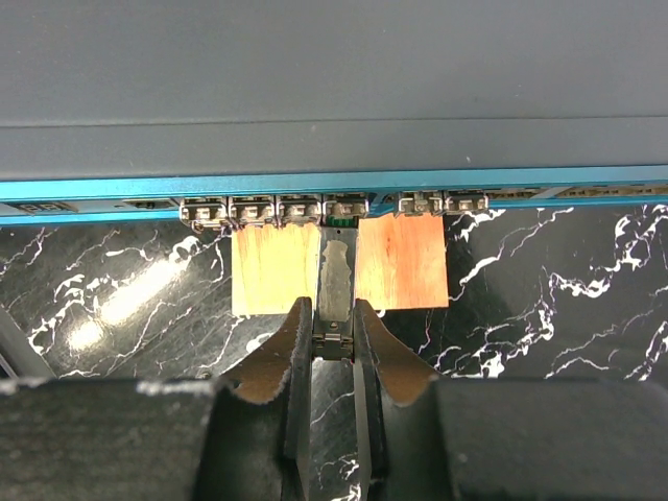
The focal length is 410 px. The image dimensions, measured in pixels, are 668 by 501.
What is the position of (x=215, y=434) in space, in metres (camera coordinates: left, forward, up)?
(0.012, 0.038, -0.017)

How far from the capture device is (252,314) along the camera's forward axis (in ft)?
1.380

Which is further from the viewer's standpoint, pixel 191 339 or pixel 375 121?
pixel 191 339

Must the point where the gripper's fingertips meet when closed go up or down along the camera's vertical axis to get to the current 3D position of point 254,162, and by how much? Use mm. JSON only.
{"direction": "up", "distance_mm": 46}

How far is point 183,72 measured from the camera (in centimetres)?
11.9

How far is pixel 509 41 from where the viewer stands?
12.9cm

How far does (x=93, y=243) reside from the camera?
0.438 metres

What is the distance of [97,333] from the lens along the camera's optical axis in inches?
16.81

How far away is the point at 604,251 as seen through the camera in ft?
1.451

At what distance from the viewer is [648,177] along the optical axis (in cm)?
12.7

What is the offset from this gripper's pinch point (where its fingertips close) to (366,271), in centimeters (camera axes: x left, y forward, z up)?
(-3.2, 27.6, 0.2)

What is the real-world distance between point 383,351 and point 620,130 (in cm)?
10.5

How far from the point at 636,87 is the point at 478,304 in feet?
1.071

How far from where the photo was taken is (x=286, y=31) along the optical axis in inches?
4.85

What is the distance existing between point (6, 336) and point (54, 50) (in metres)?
0.437

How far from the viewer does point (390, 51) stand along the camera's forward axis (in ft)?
0.410

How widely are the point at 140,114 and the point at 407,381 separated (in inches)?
4.03

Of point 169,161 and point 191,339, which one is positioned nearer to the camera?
point 169,161

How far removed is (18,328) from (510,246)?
21.02 inches

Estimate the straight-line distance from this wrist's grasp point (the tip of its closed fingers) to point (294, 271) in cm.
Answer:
27.8

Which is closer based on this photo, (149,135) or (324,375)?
(149,135)

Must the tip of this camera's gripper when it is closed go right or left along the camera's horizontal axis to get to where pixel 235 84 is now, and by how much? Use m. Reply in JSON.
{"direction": "left", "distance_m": 0.028}

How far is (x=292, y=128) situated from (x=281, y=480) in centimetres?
9.0

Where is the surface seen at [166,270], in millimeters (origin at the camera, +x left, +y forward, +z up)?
(183, 435, -17)

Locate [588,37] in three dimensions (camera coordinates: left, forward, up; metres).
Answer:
(-0.081, 0.131, 0.071)
